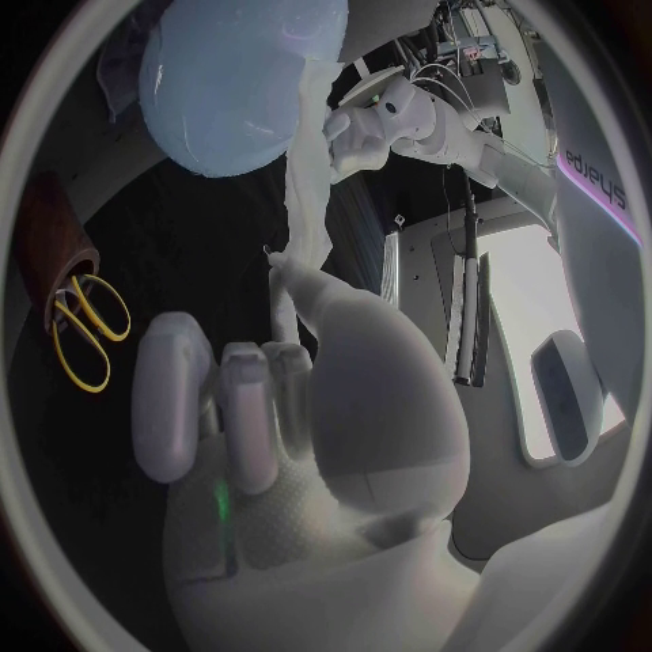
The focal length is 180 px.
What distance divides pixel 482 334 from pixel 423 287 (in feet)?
5.409

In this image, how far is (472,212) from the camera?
49.7 cm

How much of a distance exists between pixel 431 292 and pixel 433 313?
9.39 inches

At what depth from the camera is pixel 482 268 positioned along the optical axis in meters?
0.466

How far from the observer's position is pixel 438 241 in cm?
209.1

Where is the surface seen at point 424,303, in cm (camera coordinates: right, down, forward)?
(111.9, -19.2, 178.7)

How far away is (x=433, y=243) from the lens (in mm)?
2118

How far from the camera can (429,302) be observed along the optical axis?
1760mm

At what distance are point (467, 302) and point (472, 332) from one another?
0.083 meters

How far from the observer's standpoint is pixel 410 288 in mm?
1981

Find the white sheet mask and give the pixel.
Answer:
[311,203]

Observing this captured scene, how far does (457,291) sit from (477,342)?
15.5cm

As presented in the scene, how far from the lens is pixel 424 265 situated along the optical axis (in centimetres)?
202.8

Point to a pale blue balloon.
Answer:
(223, 83)

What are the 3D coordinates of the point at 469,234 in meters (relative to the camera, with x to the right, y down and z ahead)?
(0.542, -0.268, 0.505)

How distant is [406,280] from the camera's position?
2073 mm
